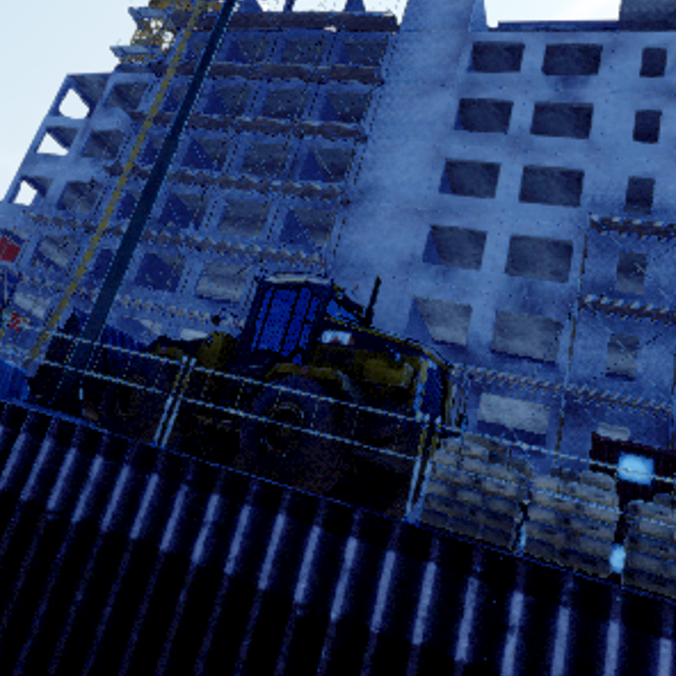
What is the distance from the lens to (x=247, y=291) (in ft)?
128

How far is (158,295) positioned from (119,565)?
103 ft

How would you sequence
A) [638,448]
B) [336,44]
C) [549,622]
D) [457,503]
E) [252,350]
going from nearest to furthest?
1. [549,622]
2. [457,503]
3. [252,350]
4. [638,448]
5. [336,44]

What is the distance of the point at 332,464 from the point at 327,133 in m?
31.0

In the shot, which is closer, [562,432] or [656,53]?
[562,432]

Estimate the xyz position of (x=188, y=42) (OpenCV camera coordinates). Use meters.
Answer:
(-10.31, -20.30, 46.82)

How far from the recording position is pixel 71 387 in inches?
498

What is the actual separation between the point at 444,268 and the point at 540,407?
7.71 metres

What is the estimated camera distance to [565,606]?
9.10m

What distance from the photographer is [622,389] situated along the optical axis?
3297cm

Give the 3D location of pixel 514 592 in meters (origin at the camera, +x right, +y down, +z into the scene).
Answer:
(1.96, 2.79, 9.26)

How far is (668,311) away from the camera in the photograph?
104 ft

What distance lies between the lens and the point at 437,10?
42.2 metres

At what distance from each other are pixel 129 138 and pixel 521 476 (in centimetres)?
4042

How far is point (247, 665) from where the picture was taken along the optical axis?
9.78m

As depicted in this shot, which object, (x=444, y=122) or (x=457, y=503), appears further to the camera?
(x=444, y=122)

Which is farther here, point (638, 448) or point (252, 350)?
point (638, 448)

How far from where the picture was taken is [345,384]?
13.0 metres

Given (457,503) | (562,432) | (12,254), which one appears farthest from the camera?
(12,254)

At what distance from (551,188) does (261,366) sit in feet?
96.8

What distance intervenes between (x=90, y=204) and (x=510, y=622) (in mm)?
47152

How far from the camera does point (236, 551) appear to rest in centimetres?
1022

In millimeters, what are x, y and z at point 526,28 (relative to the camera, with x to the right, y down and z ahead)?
(12033, -19839, 45038)
